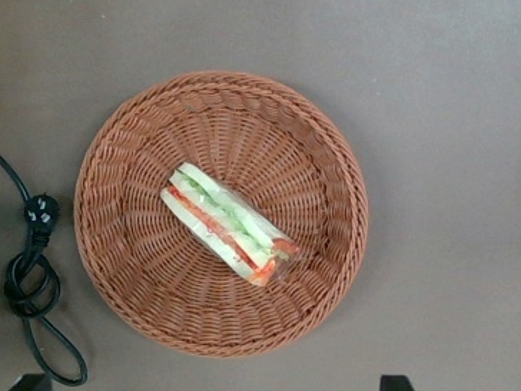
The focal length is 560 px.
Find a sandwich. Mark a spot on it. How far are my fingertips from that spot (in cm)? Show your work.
Where the fingertips would meet: at (221, 383), depth ~ 16.3 cm
Sandwich: at (228, 222), depth ~ 50.9 cm
Forward = object depth - fingertip depth = 50.9 - 16.3 = 34.6 cm
Right of the fingertips ~ -2.0 cm
Down from the fingertips ~ -3.6 cm
Total distance = sqrt(forward**2 + right**2 + down**2) = sqrt(34.6**2 + (-2.0)**2 + (-3.6)**2) = 34.8 cm
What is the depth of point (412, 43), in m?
0.56
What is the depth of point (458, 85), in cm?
57.4
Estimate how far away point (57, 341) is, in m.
0.64
